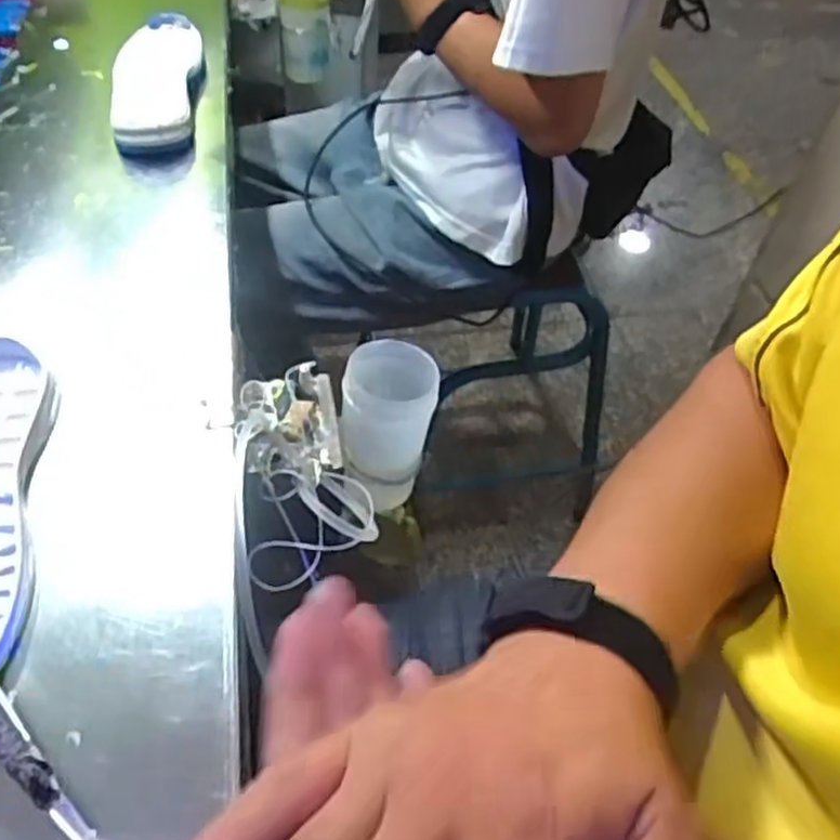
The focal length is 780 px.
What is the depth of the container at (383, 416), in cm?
62.3
